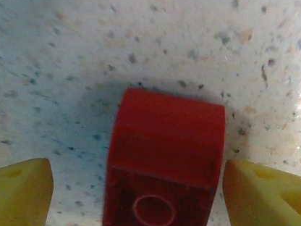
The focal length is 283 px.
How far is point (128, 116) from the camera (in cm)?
8.4
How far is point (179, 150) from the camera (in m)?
0.080
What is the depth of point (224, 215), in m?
0.106
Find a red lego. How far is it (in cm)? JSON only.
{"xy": [165, 170], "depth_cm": 8.1}
